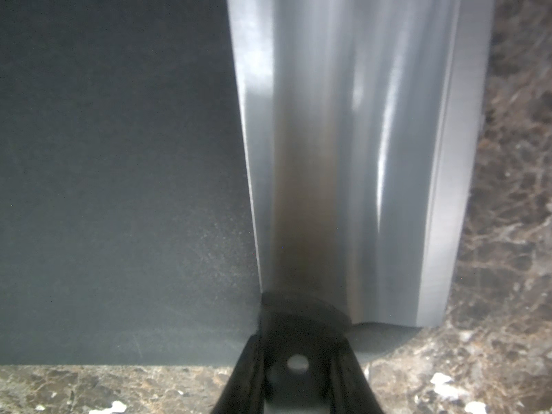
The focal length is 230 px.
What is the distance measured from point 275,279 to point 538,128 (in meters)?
0.098

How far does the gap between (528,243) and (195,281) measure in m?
0.126

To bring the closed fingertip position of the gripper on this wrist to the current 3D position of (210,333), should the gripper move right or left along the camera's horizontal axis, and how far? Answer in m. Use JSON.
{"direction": "left", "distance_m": 0.037}

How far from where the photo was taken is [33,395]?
131 mm

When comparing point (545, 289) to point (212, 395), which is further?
point (212, 395)

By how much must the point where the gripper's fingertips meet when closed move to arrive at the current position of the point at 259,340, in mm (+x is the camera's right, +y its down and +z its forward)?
(-14, -6, -8)

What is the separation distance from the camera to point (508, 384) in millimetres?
94

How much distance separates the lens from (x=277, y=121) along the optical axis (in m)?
0.071

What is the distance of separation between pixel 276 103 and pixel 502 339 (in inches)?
4.93

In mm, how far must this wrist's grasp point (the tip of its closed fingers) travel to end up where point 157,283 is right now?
61

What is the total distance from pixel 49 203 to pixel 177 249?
46mm

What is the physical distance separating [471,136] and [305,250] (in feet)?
0.208

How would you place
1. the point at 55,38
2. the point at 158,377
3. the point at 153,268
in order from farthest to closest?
the point at 158,377 → the point at 153,268 → the point at 55,38

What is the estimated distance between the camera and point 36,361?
120mm

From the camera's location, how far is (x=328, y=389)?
7.4 centimetres

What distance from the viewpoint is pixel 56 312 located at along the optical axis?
0.352 ft

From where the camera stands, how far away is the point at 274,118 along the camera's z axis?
0.233 feet

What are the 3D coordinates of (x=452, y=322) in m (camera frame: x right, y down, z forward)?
(0.073, 0.044, 0.090)

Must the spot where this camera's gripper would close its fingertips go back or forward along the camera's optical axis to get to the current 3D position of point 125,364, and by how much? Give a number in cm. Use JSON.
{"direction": "forward", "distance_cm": 2.3}

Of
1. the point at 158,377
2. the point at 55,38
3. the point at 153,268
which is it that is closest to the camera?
the point at 55,38

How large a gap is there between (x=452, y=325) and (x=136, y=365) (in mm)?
145

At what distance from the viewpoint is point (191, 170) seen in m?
0.080

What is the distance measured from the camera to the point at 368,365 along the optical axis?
0.102m

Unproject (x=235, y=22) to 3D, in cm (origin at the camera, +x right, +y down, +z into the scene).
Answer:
(-1.1, -4.7, 6.4)

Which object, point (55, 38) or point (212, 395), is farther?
point (212, 395)

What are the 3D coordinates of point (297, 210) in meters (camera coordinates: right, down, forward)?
(0.008, 0.001, 0.079)

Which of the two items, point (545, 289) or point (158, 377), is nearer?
point (545, 289)
